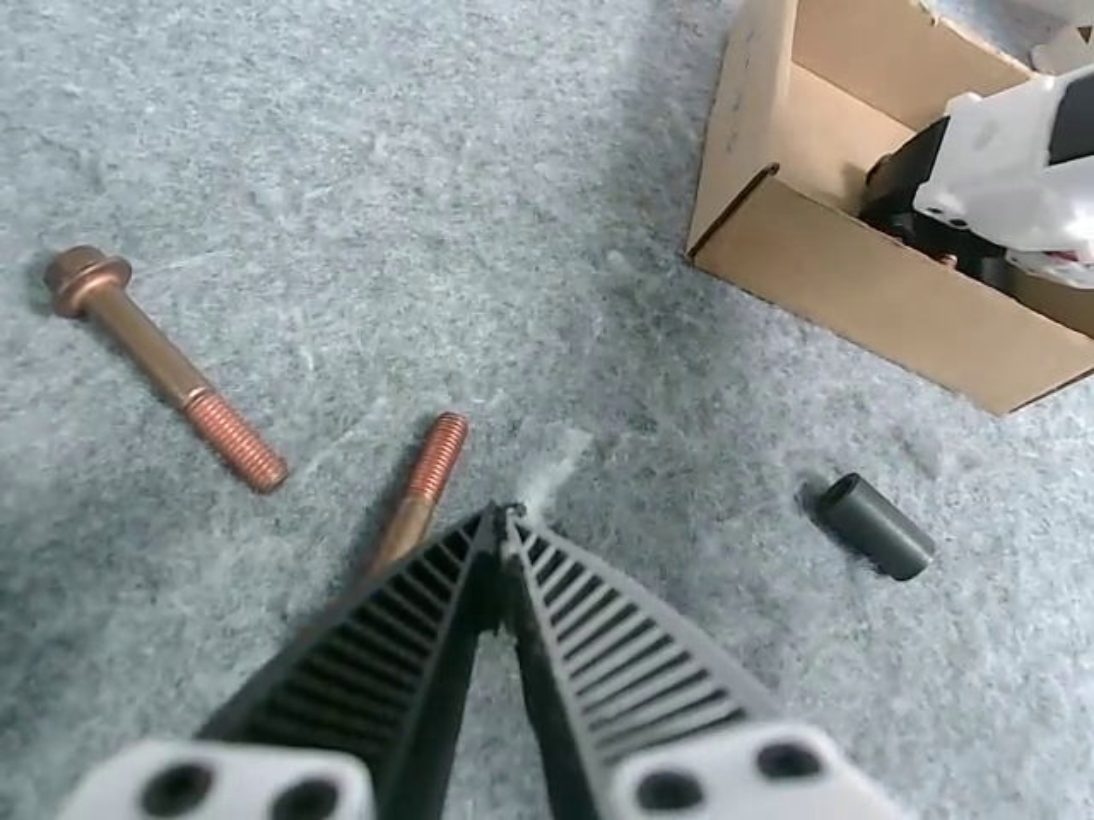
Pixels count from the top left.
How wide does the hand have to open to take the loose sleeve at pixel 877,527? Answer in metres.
0.019 metres
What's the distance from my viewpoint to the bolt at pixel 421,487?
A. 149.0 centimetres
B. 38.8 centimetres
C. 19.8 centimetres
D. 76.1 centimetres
C. 19.8 centimetres
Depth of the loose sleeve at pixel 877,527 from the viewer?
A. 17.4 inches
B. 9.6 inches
B. 9.6 inches
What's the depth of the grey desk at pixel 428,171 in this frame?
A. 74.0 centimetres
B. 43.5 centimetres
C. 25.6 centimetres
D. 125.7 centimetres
C. 25.6 centimetres
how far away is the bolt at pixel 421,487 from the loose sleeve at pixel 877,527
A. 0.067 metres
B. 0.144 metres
B. 0.144 metres
